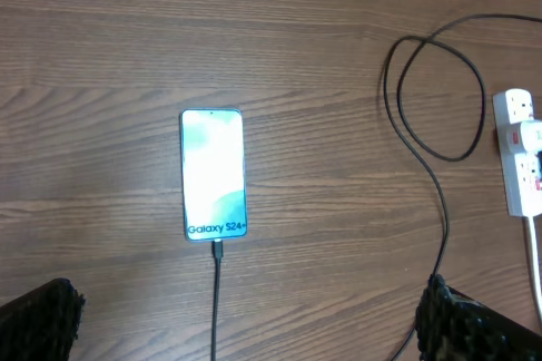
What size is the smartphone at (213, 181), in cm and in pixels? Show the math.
Physical size ≈ 15.8 cm
Edges: (210, 109), (216, 238)
Size in pixels = √((216 − 210)² + (238 − 109)²) = 129 px
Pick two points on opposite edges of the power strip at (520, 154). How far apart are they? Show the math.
Physical size ≈ 20.5 cm
Edges: (511, 89), (529, 215)
Size in pixels = √((529 − 511)² + (215 − 89)²) = 127 px
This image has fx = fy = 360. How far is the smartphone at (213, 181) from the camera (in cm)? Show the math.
Depth = focal length × physical size ÷ size in pixels = 360 × 15.8 ÷ 129 = 44.1 cm
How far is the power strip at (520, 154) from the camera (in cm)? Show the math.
Depth = focal length × physical size ÷ size in pixels = 360 × 20.5 ÷ 127 = 58.1 cm
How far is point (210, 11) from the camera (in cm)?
46.6
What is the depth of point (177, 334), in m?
0.424
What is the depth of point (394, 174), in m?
0.533
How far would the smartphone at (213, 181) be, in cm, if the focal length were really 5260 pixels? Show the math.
Depth = focal length × physical size ÷ size in pixels = 5260 × 15.8 ÷ 129 = 644.2 cm
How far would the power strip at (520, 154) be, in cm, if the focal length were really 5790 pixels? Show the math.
Depth = focal length × physical size ÷ size in pixels = 5790 × 20.5 ÷ 127 = 934.6 cm
